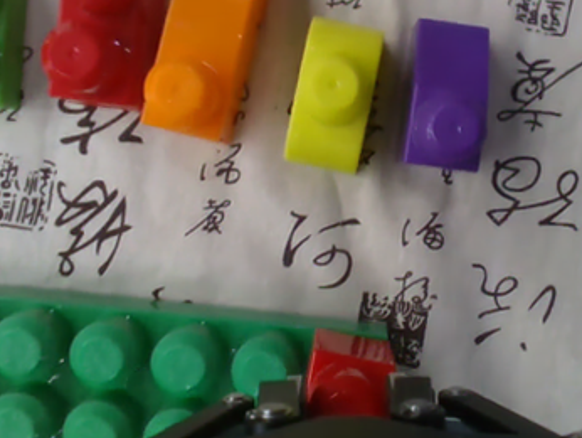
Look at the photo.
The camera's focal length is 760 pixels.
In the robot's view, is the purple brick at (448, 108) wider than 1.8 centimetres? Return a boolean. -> True
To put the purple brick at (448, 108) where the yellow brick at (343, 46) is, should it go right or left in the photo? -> Left.
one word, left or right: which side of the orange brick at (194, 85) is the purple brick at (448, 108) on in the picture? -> Right.
